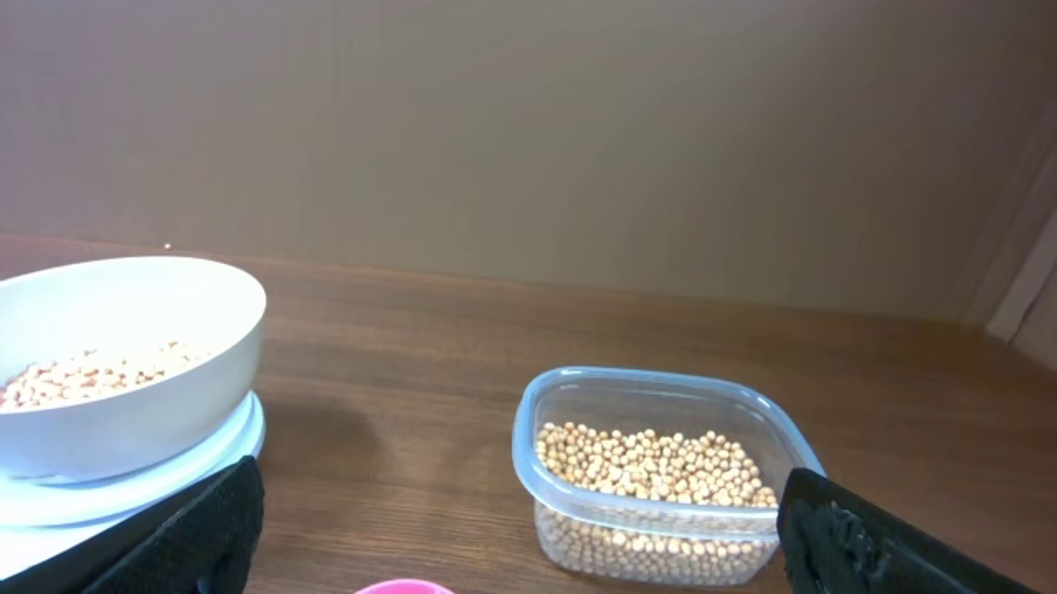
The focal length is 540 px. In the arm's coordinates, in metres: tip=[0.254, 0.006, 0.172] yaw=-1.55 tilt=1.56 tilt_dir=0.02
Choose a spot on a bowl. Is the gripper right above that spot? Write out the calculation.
Bowl: at (126, 304)
Spot straight below the gripper: below the picture
Error right in the picture ≈ -0.261 m
Error up in the picture ≈ 0.245 m
Picture right, in the arm's axes = (cos(yaw), sin(yaw)) = (cos(-1.55), sin(-1.55)) = (0.021, -1.000)
Picture up, in the arm's axes = (-sin(yaw), cos(yaw)) = (1.000, 0.021)
Move = error right × picture right + error up × picture up = -0.261 × (0.021, -1.000) + 0.245 × (1.000, 0.021) = (0.240, 0.266) m
New position = tip + move = (0.254, 0.006) + (0.240, 0.266) = (0.494, 0.272) m
Length of the move = √(0.240² + 0.266²) = 0.358 m
Lined up (within 0.02 m)? 0.358 ≥ 0.02, so no
